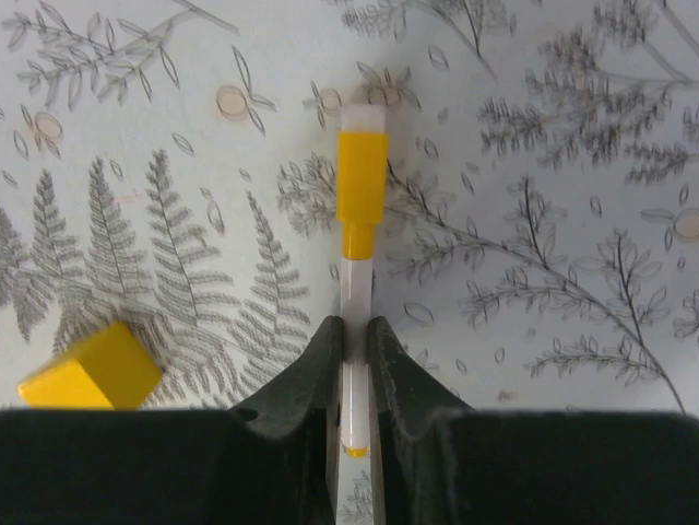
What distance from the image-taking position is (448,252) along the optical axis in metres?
0.142

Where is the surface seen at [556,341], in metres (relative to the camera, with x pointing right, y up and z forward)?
(0.066, -0.025, 0.149)

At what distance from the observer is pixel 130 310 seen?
0.518ft

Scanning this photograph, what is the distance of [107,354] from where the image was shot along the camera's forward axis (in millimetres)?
147

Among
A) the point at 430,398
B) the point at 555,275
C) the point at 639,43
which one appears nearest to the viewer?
the point at 430,398

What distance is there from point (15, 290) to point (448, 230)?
14.4 centimetres

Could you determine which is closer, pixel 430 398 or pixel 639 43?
pixel 430 398

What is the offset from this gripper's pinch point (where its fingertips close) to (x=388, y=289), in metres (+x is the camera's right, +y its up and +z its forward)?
(0.010, 0.012, -0.002)

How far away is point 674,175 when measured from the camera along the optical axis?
12.9 centimetres

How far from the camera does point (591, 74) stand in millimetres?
122

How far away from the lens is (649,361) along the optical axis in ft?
0.486

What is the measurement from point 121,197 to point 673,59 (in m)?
0.158

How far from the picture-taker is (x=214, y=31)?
0.126 metres

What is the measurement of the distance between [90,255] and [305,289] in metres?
0.070

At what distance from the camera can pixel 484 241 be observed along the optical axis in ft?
0.459

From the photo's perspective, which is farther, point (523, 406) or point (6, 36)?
point (523, 406)

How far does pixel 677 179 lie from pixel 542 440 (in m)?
0.129

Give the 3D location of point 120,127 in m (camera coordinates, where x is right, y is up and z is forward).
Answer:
(-0.066, 0.039, 0.137)

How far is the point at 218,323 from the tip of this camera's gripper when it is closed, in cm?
4.6

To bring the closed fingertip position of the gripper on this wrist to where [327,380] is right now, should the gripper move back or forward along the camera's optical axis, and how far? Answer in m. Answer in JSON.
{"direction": "back", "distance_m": 0.057}

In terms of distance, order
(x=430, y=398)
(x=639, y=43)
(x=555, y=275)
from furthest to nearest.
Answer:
(x=555, y=275) → (x=639, y=43) → (x=430, y=398)

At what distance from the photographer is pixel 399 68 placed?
12.6 centimetres

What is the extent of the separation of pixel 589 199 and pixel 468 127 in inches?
1.61

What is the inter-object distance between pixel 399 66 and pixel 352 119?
0.020 meters

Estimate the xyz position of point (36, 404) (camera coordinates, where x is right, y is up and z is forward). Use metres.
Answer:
(-0.095, -0.043, 0.143)

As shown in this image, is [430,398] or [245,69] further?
[245,69]

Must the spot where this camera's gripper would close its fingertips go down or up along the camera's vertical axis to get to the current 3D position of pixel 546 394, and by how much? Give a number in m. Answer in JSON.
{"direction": "down", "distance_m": 0.024}
